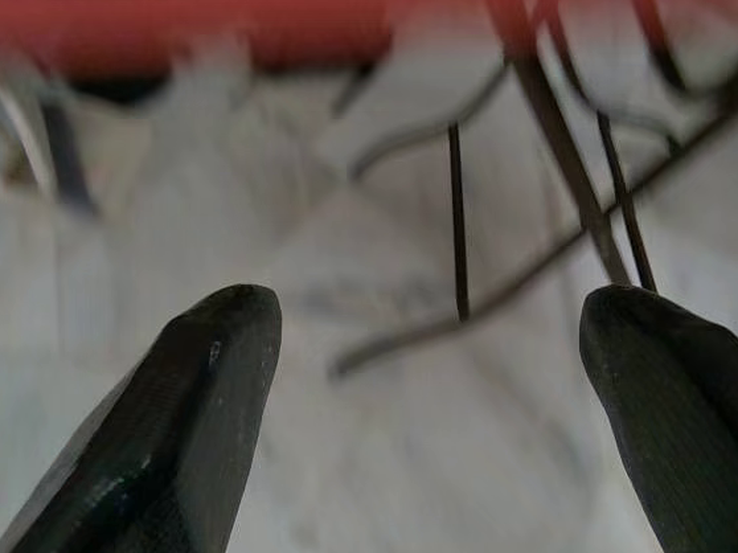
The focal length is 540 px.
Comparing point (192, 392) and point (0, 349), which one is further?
point (0, 349)

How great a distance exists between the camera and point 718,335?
7.0 centimetres

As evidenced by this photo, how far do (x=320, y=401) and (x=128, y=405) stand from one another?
769 millimetres

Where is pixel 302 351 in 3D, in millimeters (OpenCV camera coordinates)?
(-104, 117, 850)

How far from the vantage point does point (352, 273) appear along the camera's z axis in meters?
0.911

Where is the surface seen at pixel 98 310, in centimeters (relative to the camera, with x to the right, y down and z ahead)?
(-45.3, 5.6, 92.2)

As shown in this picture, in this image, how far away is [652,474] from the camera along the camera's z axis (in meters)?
0.075

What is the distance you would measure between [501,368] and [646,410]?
0.762 metres

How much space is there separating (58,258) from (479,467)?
0.813m

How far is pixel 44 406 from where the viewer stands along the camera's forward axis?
85.1cm

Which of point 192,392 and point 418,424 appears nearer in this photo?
point 192,392

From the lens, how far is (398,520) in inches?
28.10

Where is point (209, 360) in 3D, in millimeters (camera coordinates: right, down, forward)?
(-20, 11, 69)

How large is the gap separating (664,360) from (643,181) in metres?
0.485

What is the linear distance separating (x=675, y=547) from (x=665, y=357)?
0.085 feet

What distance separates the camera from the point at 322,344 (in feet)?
2.796

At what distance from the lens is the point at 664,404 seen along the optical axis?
0.233 feet

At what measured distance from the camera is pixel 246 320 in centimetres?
8.2

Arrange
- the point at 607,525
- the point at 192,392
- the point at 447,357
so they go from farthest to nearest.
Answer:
the point at 447,357 → the point at 607,525 → the point at 192,392

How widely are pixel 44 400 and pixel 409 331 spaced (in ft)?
1.889

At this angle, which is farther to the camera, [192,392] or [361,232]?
[361,232]

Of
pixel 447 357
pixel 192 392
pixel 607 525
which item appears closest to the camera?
pixel 192 392

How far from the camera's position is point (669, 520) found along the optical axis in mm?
72
